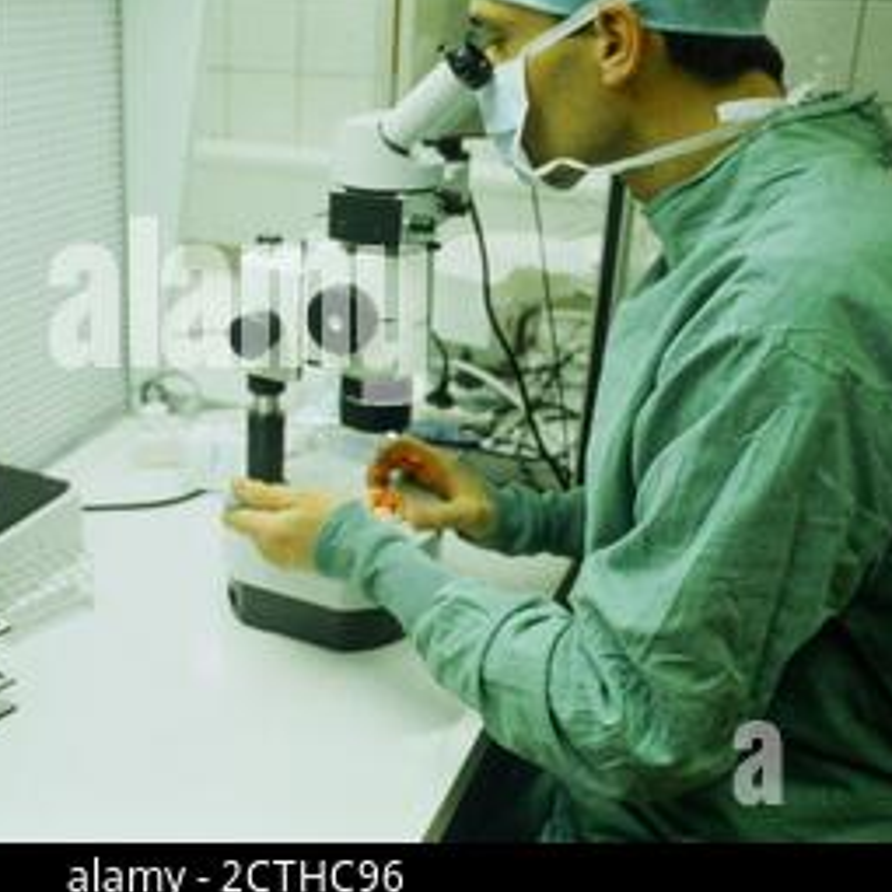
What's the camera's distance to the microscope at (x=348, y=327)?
42.0 inches.

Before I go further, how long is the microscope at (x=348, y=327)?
17.5 inches.

